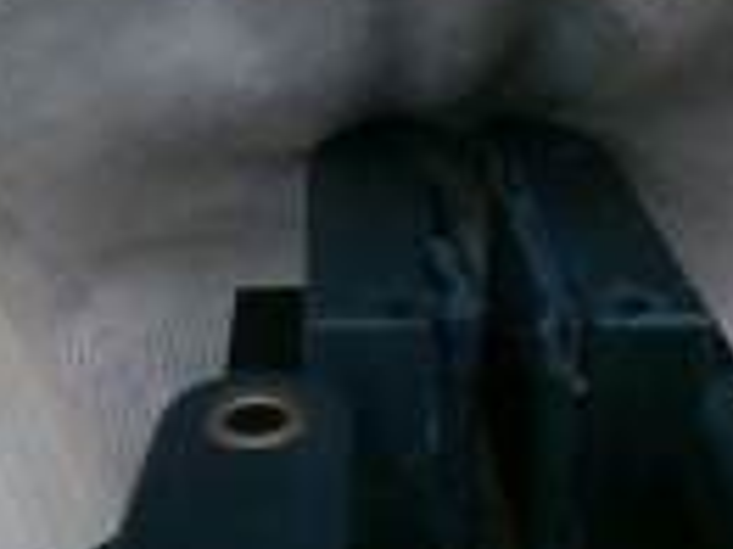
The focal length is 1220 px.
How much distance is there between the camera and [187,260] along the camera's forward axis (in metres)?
0.095

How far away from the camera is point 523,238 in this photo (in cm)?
7.9

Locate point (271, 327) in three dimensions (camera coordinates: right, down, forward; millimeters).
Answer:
(-6, 3, 78)

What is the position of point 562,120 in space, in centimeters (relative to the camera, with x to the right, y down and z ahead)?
(1.4, -1.1, 8.6)

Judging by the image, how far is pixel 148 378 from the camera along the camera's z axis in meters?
0.098

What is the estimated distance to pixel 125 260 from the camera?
0.098 meters

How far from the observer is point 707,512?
0.063 meters

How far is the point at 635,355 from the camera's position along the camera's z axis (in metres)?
0.069

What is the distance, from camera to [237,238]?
0.303 feet

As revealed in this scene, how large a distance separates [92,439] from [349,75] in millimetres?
41

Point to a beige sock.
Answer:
(724, 30)

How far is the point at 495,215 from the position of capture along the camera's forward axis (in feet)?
0.274
